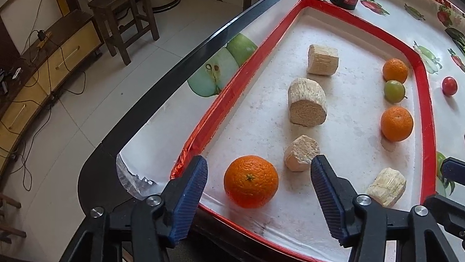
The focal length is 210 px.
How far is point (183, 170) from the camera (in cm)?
12.3
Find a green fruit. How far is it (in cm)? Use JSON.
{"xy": [394, 90], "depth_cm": 20.3}
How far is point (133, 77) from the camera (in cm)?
116.0
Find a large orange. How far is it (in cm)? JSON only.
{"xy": [251, 181], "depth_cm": 12.2}
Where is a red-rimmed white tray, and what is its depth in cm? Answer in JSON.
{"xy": [425, 99], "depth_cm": 20.1}
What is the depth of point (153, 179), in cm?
13.2
